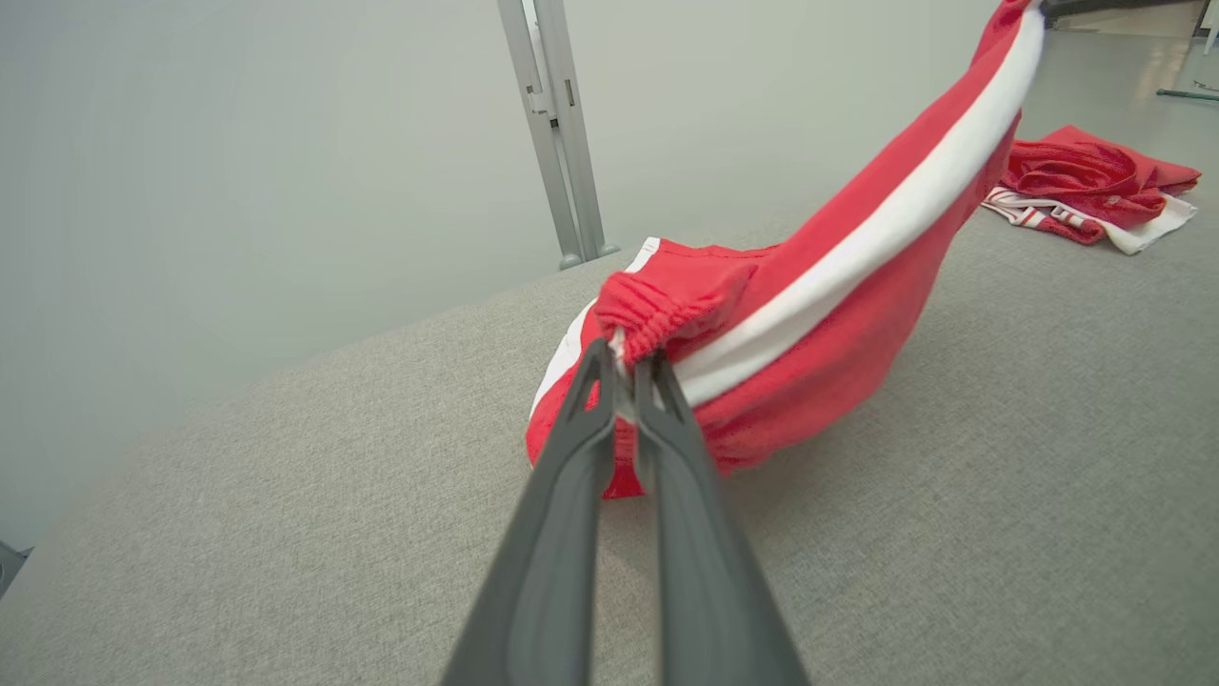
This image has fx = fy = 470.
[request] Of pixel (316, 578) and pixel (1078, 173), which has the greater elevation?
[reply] Pixel (1078, 173)
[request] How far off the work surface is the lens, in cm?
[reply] 22.2 cm
